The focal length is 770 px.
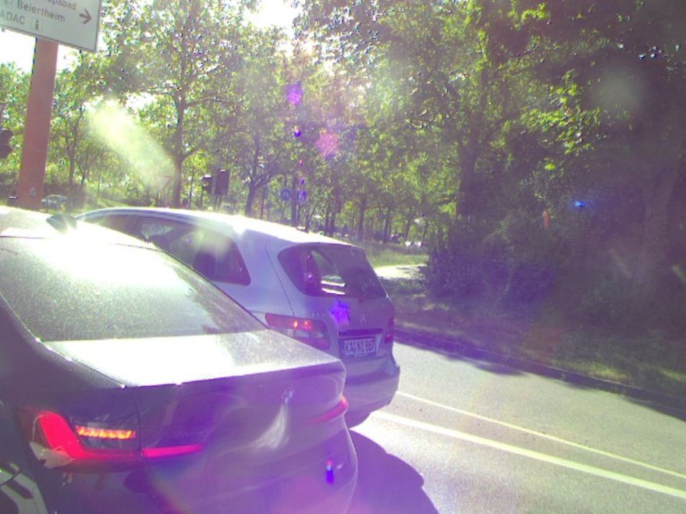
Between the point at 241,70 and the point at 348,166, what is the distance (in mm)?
6882

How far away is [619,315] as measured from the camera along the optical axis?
14064mm

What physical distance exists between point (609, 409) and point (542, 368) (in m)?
2.32

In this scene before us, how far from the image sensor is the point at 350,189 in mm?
29879

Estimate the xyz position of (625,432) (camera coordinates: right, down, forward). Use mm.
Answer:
(2958, 1766, 8301)

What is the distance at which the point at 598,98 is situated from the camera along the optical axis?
12401mm

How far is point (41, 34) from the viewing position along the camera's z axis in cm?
1270

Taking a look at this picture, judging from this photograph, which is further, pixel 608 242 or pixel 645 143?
pixel 608 242

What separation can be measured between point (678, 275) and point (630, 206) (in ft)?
7.79

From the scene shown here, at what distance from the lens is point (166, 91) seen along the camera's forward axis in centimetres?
3494

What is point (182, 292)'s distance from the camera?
10.4ft

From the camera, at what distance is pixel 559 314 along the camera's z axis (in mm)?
15170

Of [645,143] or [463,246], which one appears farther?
[463,246]

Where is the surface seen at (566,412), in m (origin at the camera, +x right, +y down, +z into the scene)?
(2.51, 1.68, 8.86)

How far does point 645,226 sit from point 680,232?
84 cm

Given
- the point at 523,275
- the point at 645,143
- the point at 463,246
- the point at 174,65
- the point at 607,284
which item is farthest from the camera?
the point at 174,65

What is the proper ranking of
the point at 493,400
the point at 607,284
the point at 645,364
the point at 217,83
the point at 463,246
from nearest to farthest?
the point at 493,400
the point at 645,364
the point at 607,284
the point at 463,246
the point at 217,83

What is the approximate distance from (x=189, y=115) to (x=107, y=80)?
938 cm

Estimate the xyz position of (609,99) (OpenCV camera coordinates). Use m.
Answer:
(4.11, -2.35, 12.09)

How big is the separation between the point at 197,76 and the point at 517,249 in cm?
2003

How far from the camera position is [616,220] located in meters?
16.2

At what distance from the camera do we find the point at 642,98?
11.8 metres

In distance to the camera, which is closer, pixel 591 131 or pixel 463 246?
pixel 591 131
